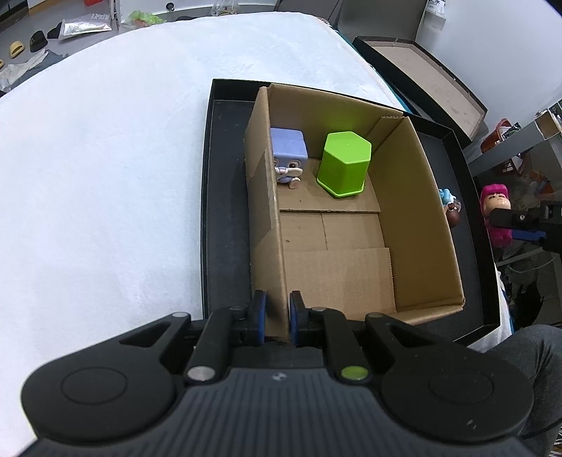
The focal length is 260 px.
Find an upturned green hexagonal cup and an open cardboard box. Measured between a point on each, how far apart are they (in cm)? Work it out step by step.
Upturned green hexagonal cup: pixel (344, 162), depth ≈ 23.5 cm
Open cardboard box: pixel (266, 225), depth ≈ 16.6 cm
Gap across the image ≈ 9.3 cm
Depth gap = 23.5 - 16.6 = 6.9 cm
Total distance = √(gap across the image² + depth gap²) = √(9.3² + 6.9²) = 11.6 cm
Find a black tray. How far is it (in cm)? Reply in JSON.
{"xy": [224, 196], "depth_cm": 25.9}
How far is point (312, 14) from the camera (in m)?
0.968
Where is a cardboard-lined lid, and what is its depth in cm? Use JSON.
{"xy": [421, 73], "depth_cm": 55.8}
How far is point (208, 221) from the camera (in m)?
0.246
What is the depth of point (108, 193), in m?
0.228
